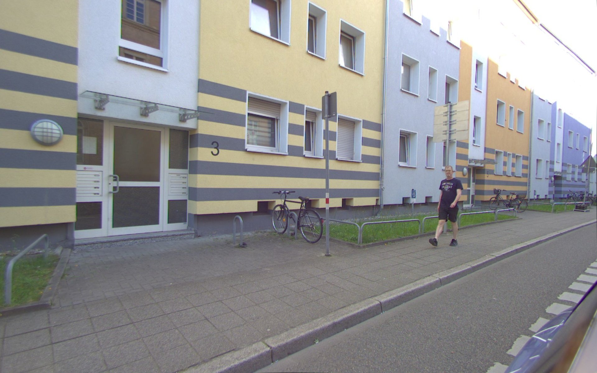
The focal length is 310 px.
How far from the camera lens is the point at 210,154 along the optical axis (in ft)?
21.9

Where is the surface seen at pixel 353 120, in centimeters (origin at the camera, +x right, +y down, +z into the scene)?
(196, -202, 1034)

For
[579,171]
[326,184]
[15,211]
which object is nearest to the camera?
[15,211]

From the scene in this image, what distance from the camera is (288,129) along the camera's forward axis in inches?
320

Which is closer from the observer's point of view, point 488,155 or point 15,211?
point 15,211

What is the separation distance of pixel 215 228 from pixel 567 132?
3050 cm

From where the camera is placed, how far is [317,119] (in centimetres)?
911

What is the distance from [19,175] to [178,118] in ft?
8.82

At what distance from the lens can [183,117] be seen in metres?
6.29

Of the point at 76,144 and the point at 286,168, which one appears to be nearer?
the point at 76,144

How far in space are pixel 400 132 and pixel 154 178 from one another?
8808mm

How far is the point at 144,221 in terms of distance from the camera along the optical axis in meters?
6.24

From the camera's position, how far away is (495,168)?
17150 mm

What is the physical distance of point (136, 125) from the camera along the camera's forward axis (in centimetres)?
612

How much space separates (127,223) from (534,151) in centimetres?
2490

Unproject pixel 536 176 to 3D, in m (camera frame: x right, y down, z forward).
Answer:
(16.95, -0.45, 21.60)

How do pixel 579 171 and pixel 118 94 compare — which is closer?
pixel 118 94

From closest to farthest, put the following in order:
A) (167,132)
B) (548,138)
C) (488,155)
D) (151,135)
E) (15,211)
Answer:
(15,211), (167,132), (151,135), (488,155), (548,138)

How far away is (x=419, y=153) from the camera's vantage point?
490 inches

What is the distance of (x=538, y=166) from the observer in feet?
71.3

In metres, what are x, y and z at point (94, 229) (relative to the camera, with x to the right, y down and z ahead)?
(-3.69, 0.84, 5.71)

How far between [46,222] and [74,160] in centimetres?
102

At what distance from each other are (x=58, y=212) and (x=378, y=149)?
9.06 metres
